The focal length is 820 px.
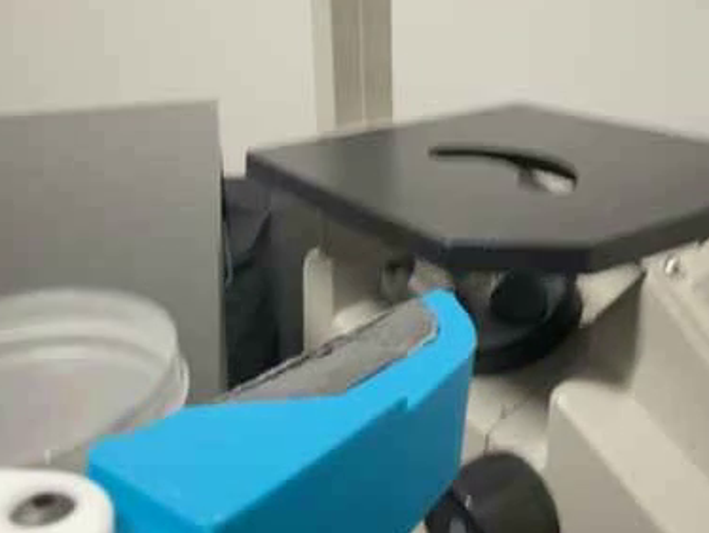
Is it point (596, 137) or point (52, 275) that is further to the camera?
point (596, 137)

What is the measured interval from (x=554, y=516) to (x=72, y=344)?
17.3 centimetres

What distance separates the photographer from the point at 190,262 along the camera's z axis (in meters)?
0.327

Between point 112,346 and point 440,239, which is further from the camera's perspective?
point 440,239

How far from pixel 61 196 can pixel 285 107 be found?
26.26 inches

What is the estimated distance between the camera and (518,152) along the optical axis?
0.373m

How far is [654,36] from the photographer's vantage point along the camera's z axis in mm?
639

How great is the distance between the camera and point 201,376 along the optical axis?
242mm

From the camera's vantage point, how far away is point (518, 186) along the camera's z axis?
32.0 cm

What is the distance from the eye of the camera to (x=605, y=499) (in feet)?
0.904

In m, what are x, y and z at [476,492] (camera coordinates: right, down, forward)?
(0.042, 0.078, 0.295)

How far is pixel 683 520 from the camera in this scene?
261 mm

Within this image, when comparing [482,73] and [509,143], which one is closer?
[509,143]

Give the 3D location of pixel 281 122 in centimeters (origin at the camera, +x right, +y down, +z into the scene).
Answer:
(-9.6, -19.0, 107.3)

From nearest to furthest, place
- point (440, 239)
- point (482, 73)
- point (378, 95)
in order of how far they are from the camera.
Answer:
1. point (440, 239)
2. point (378, 95)
3. point (482, 73)

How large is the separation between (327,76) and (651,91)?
33.4 cm

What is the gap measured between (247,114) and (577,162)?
0.770 metres

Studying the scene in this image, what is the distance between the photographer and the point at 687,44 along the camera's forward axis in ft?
1.987

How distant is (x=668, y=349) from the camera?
274 millimetres

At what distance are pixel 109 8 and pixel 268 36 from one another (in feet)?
0.656

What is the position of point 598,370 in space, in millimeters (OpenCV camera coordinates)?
(87, 37, 301)

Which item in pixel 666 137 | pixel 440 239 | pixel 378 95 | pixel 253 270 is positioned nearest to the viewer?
pixel 440 239

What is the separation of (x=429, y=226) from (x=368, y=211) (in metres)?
0.032
